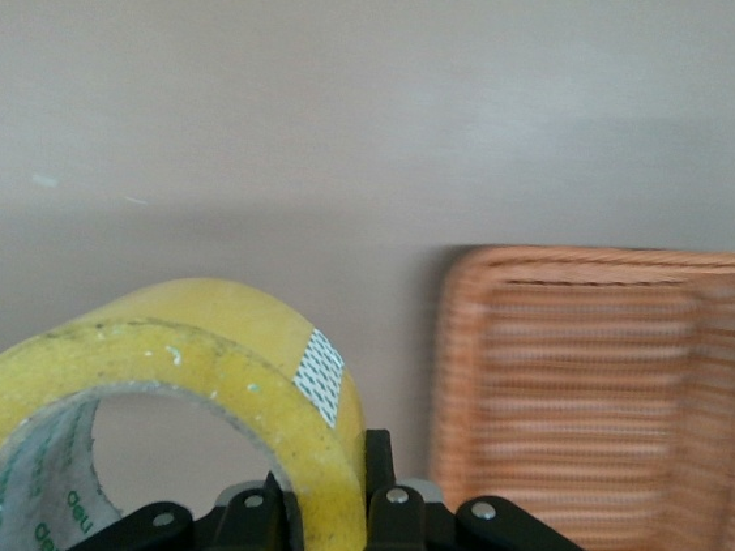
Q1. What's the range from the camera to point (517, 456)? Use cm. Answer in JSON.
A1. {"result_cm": 42.5}

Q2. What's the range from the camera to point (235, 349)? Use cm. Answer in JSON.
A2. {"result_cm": 10.9}

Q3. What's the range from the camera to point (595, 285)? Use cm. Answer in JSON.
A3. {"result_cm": 39.5}

